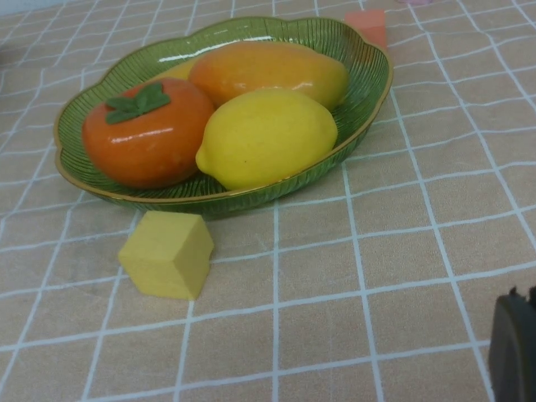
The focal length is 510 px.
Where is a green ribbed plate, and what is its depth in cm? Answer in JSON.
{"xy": [368, 72], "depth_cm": 37.8}
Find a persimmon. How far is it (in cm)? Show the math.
Pixel: (145, 134)
Edges: (92, 163), (214, 109)
Span in pixels = √((214 - 92)² + (163 - 109)²) = 133 px
Physical span ≈ 8.3 cm
Depth = focal length × physical span / span in pixels = 510 × 8.3 / 133 = 31.8 cm
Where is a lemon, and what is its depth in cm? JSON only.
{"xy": [267, 138], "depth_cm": 28.4}
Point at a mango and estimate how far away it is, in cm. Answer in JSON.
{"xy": [273, 70], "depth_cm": 34.2}
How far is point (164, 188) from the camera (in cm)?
35.0
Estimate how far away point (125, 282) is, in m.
0.30
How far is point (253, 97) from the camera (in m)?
0.30
